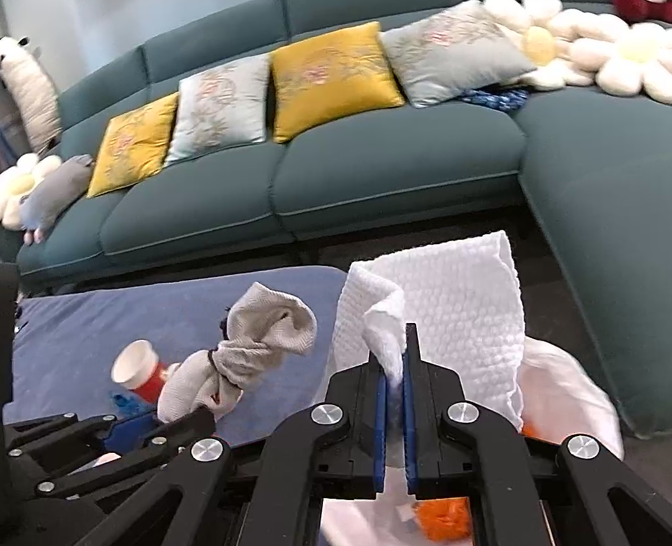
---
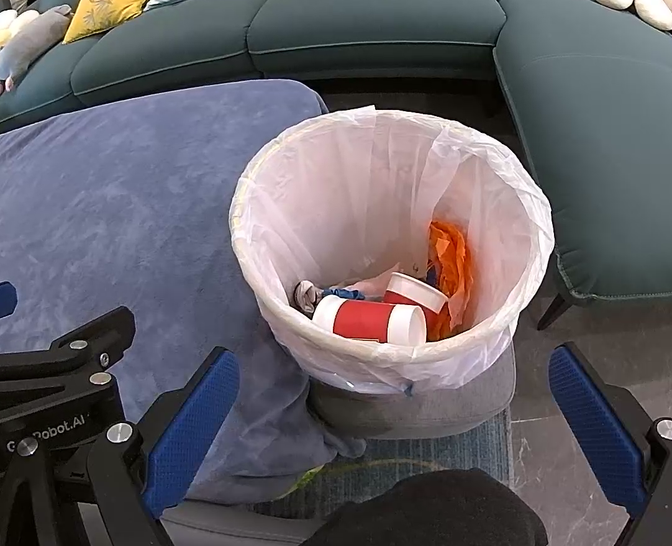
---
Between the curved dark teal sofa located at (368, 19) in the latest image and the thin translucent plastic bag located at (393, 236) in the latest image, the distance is 71 cm.
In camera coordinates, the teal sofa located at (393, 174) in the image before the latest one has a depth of 97 cm.
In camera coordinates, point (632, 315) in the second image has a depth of 73 cm.
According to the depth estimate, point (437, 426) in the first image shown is 8 cm from the camera.
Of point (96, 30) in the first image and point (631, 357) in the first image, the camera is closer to point (631, 357) in the first image.
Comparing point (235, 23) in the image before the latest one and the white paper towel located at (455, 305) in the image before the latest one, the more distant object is point (235, 23) in the image before the latest one.
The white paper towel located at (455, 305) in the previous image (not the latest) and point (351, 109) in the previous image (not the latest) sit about 115 cm from each other.
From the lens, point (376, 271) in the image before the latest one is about 15 cm away.
